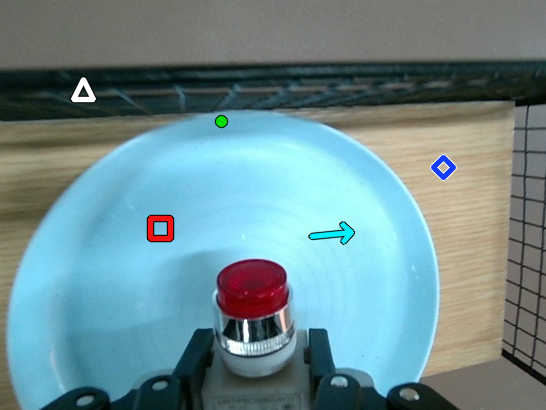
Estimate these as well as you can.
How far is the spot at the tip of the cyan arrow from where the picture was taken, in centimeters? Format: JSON {"result_cm": 20.7}
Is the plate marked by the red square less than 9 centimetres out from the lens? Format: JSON {"result": false}
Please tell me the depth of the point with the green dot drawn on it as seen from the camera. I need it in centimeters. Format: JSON {"result_cm": 16.6}
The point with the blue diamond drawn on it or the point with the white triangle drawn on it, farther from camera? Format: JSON {"result": "point with the blue diamond drawn on it"}
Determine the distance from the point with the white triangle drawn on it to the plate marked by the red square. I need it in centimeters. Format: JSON {"result_cm": 7.5}
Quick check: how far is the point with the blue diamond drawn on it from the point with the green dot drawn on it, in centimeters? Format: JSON {"result_cm": 13.6}
